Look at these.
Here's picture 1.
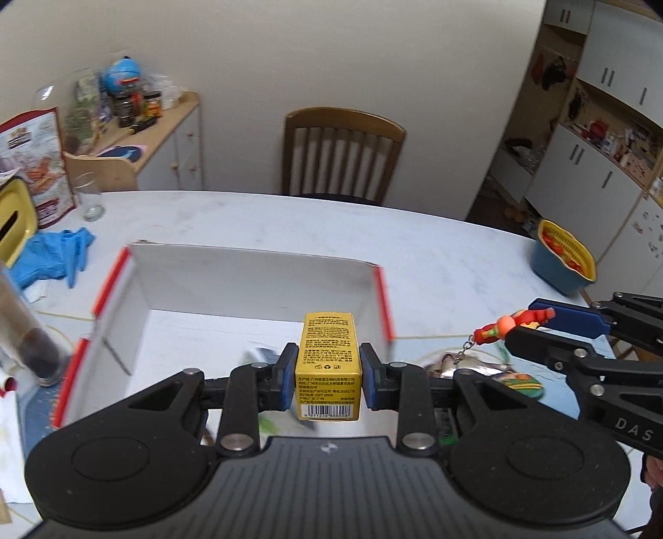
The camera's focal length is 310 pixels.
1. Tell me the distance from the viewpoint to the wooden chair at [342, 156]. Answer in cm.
The wooden chair at [342, 156] sits about 115.7 centimetres away.
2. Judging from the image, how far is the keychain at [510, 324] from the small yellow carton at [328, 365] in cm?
About 11.1 centimetres.
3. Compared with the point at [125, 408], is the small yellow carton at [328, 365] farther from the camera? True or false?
True
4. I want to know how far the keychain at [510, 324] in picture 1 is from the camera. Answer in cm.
About 15.9 centimetres from the camera.
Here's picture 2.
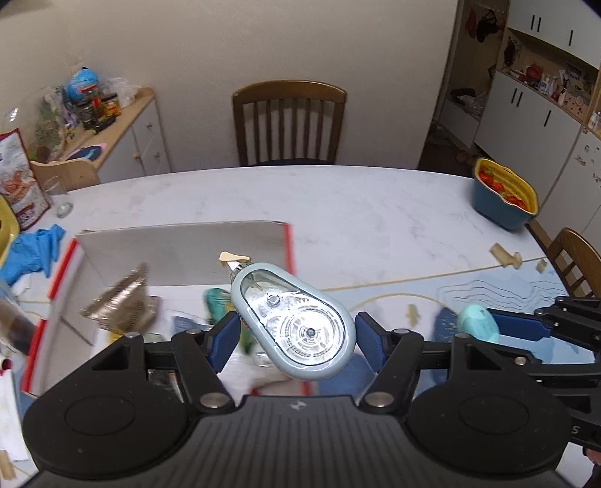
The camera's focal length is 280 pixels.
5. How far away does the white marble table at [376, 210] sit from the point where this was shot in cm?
Somewhere near 49.6 centimetres.
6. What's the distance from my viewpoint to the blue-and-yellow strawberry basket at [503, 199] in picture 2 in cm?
That's 43.2 centimetres.
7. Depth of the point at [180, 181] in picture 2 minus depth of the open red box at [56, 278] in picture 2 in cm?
The point at [180, 181] in picture 2 sits 29.4 centimetres further back.
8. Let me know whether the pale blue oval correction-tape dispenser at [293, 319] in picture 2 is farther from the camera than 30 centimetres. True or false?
False
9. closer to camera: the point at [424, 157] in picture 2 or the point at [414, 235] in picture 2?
The nearer one is the point at [414, 235] in picture 2.
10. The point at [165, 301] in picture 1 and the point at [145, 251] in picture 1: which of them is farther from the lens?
The point at [165, 301] in picture 1 sits farther back.
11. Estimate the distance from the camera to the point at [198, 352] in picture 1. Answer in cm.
Roughly 33.4 centimetres from the viewpoint.
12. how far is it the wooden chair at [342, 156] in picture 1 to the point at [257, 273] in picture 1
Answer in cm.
It comes to 96.1 centimetres.
